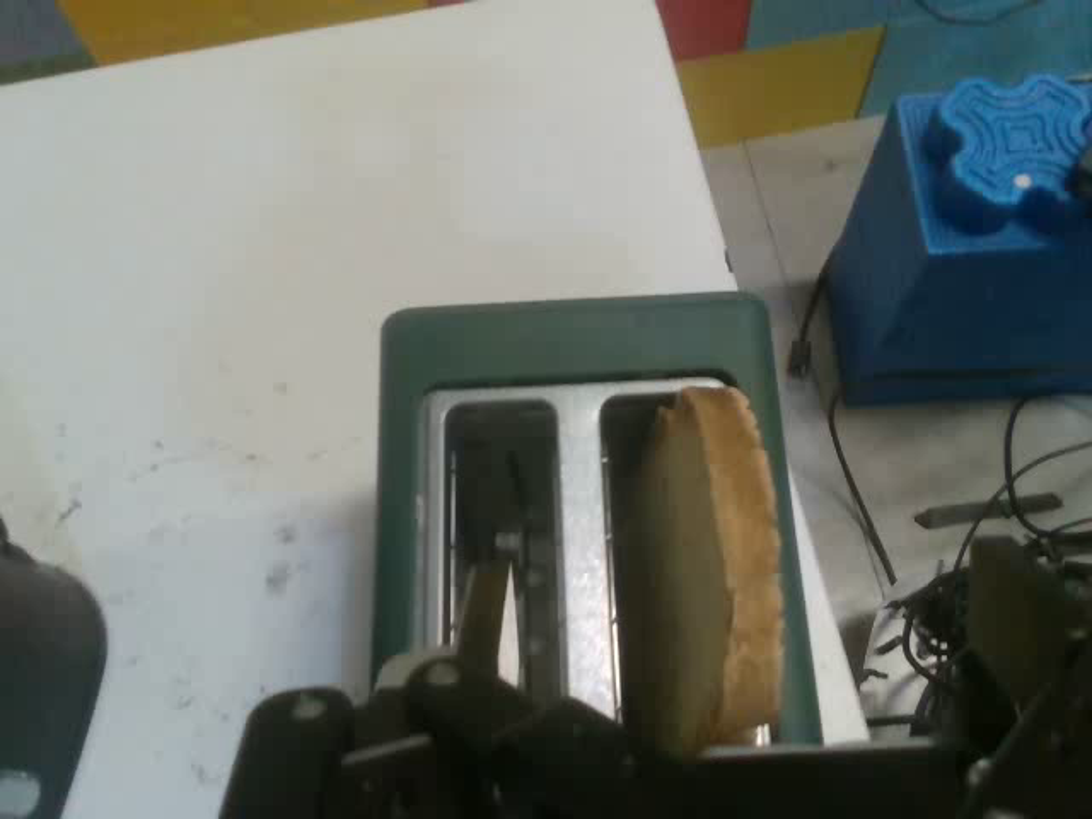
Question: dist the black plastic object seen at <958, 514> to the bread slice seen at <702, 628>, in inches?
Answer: Best guess: 32.3 in.

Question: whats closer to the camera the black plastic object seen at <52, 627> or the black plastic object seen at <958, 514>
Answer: The black plastic object seen at <52, 627> is nearer.

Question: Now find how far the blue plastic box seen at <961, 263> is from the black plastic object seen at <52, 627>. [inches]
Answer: My estimate is 26.3 in.

